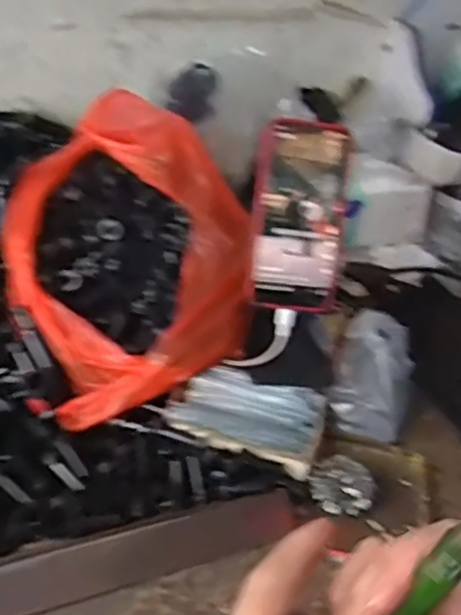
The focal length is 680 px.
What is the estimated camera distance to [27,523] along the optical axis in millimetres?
506

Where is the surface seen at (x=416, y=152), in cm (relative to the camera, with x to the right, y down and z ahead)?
(24.9, -20.8, 89.6)

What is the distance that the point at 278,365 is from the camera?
62.3 centimetres

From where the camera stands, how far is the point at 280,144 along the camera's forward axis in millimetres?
583

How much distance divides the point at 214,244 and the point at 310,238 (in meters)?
0.09

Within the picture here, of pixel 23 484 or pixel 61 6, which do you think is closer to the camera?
pixel 23 484

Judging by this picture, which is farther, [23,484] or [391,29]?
[391,29]

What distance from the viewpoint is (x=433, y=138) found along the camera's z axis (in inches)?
34.37

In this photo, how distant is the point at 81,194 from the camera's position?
2.144 feet

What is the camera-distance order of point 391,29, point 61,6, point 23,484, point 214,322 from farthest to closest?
point 391,29 > point 61,6 > point 214,322 > point 23,484

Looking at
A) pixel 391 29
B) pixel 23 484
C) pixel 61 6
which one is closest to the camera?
pixel 23 484

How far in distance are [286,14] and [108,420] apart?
58.8cm

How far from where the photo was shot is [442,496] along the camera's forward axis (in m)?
0.59

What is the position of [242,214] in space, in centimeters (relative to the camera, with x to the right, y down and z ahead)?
(1.1, -9.0, 65.2)

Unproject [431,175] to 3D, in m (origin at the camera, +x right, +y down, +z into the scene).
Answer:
(0.272, -0.178, 0.904)

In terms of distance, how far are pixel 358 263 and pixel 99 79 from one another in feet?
1.27

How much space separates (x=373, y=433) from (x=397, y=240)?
0.32m

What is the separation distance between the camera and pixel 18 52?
77.9 cm

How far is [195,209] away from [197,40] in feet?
1.11

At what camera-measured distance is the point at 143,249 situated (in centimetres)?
64.1

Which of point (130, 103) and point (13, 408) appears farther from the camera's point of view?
point (130, 103)

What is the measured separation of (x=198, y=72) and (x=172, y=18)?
0.14 meters

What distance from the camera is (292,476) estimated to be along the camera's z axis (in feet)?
1.87
